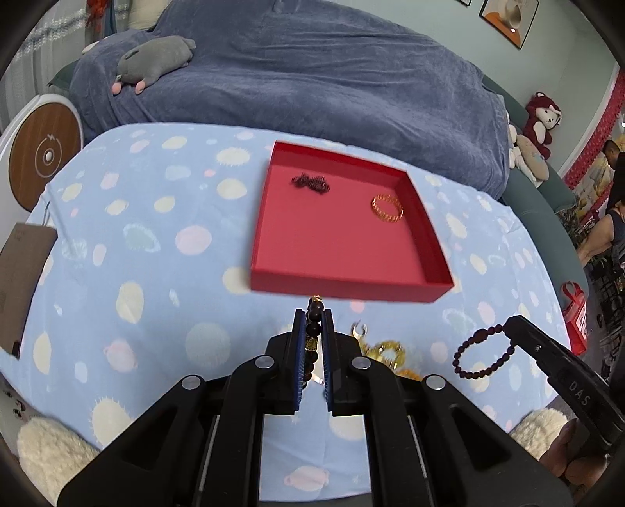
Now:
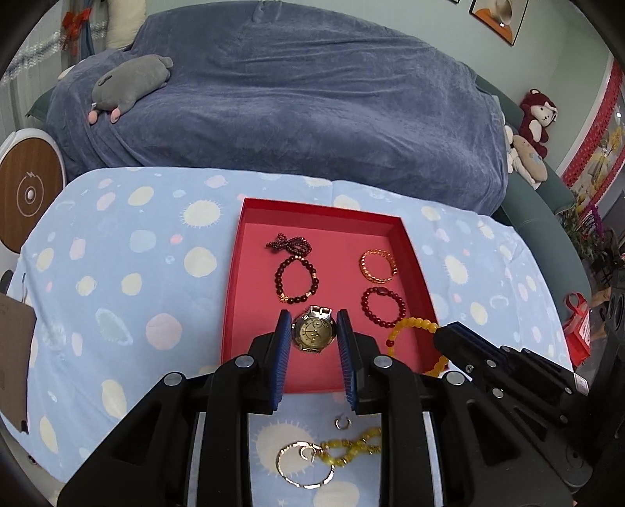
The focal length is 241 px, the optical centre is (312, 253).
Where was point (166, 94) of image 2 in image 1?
[189, 72]
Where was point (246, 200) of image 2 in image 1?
[277, 143]
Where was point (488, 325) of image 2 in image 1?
[487, 275]
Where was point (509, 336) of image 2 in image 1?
[509, 291]
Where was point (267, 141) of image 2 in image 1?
[285, 118]
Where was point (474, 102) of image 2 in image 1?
[480, 99]
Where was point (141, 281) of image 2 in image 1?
[174, 202]
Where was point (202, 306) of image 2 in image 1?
[232, 220]
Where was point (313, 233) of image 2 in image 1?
[332, 176]
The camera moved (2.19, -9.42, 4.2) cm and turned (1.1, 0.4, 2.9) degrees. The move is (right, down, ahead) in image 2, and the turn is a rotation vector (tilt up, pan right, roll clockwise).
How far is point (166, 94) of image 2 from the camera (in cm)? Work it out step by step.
Match in image 1: (189, 72)
Lens distortion: too large to triangulate
Depth ≈ 71.1 cm
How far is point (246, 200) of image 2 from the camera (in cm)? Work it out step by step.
Match in image 1: (277, 143)
Lens distortion: too large to triangulate
Depth ≈ 31.1 cm
